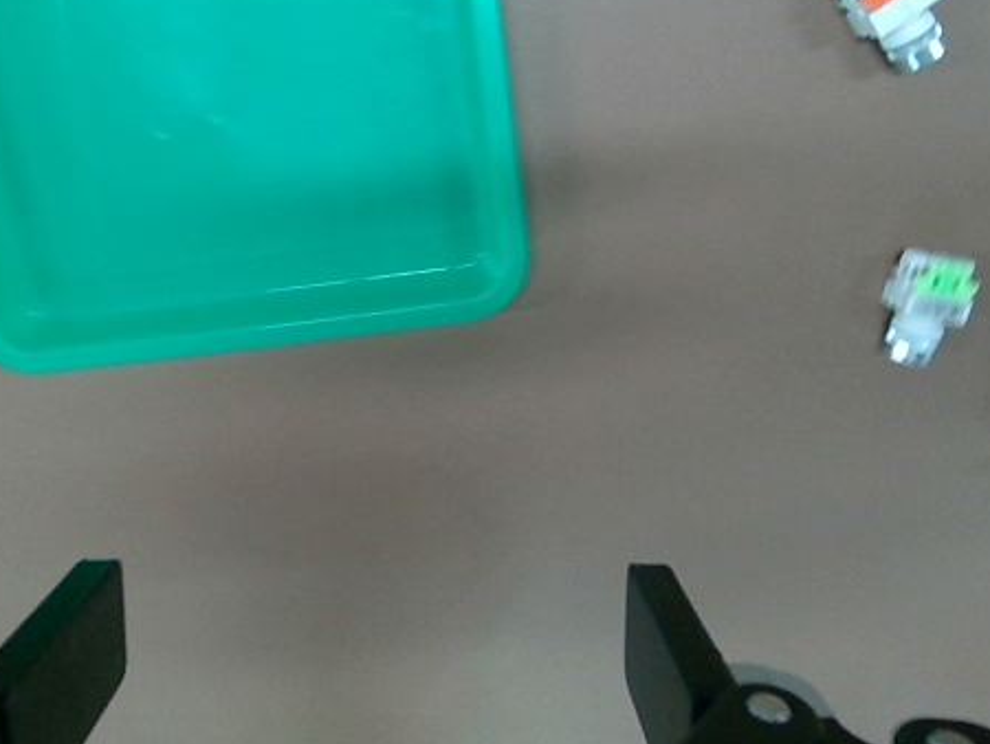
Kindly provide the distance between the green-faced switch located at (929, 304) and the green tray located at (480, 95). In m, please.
0.280 metres.
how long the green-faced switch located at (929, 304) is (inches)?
2.6 inches.
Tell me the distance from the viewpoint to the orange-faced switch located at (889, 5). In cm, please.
43.7 centimetres.
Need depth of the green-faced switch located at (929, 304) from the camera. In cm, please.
47.9 centimetres.
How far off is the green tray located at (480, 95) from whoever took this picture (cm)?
45.3 centimetres.
